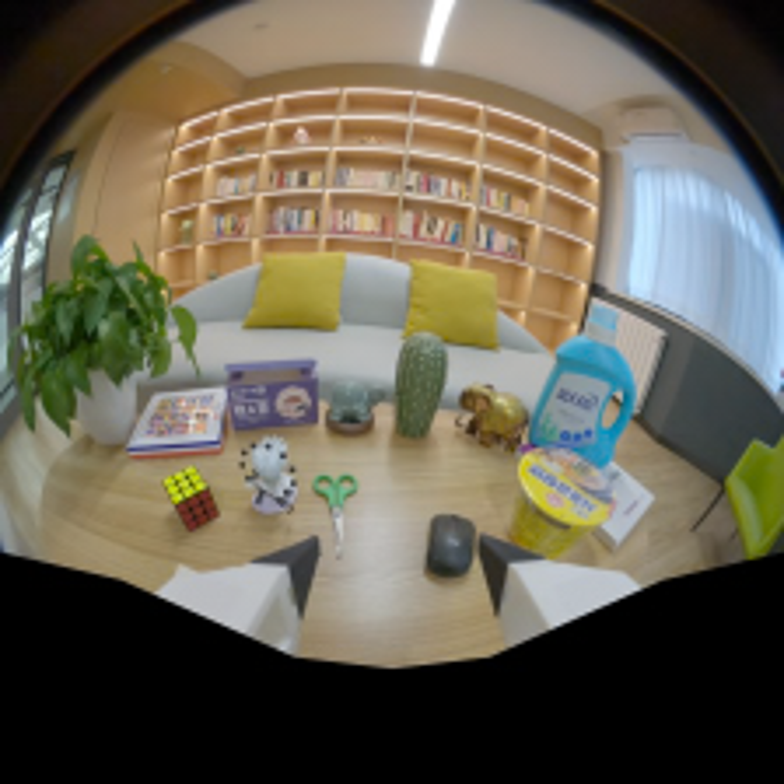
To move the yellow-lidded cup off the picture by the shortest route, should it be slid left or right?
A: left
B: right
B
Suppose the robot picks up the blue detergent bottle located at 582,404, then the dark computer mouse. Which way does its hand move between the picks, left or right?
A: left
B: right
A
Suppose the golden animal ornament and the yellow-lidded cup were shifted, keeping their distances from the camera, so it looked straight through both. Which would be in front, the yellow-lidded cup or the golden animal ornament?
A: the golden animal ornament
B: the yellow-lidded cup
B
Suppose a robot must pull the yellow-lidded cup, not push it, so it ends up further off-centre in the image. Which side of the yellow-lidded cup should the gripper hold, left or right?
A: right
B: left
A
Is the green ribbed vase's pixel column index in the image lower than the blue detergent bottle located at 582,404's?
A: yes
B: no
A
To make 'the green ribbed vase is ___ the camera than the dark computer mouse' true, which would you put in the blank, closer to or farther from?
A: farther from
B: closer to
A
